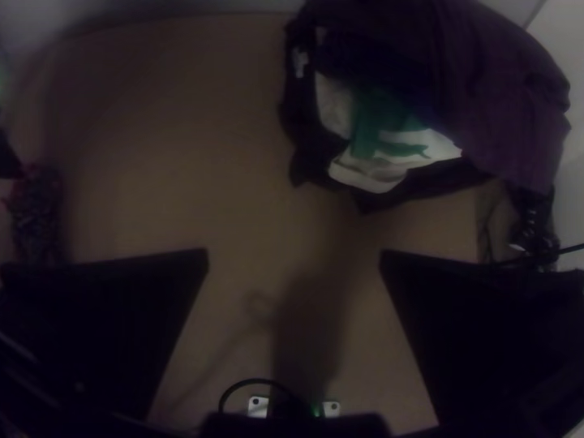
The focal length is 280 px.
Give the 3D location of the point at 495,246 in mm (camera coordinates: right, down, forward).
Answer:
(1110, 185, 1227)

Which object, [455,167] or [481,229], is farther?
[481,229]

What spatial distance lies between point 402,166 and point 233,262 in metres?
0.23

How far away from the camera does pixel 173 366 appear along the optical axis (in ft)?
1.02

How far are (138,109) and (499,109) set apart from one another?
501mm

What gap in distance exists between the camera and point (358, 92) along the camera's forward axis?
23.5cm

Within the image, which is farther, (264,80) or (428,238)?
(264,80)

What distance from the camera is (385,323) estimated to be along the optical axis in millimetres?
330

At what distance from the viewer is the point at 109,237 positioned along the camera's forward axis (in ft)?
1.14

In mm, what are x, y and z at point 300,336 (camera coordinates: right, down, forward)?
(10, 147, 327)

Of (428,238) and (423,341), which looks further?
(428,238)

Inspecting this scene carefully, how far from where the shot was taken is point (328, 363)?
1.045 feet

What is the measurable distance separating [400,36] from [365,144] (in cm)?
10.8

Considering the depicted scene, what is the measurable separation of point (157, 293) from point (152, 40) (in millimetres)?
582

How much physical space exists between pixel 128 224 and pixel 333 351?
327 mm

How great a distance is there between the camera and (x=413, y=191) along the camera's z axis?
1.024ft

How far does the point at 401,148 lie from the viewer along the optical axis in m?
0.25

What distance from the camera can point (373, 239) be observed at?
35.4cm

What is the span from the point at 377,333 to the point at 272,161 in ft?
0.89

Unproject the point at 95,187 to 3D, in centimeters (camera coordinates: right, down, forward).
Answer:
(-31.5, -4.0, 36.3)

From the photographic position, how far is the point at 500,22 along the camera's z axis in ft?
0.59

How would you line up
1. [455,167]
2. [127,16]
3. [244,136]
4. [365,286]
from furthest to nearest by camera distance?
[127,16]
[244,136]
[365,286]
[455,167]

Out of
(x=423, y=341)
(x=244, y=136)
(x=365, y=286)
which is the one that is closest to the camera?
(x=423, y=341)
